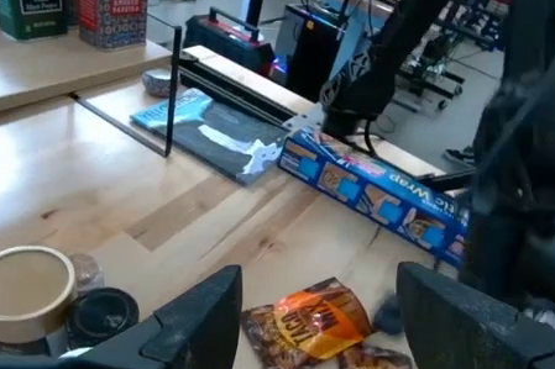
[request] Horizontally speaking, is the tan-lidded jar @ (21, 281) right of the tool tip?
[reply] No.
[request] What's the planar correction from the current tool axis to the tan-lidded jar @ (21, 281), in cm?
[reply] Left: 17.0 centimetres, down: 7.0 centimetres.
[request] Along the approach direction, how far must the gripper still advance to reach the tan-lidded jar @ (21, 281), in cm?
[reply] 11.9 centimetres.
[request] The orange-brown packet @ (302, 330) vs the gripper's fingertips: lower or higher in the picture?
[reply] Lower.
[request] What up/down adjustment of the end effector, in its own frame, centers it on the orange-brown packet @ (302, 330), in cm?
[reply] Down: 18.6 centimetres.
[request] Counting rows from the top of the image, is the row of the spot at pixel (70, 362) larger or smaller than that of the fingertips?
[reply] Larger.
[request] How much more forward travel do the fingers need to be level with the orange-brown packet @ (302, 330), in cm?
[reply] 23.0 centimetres.
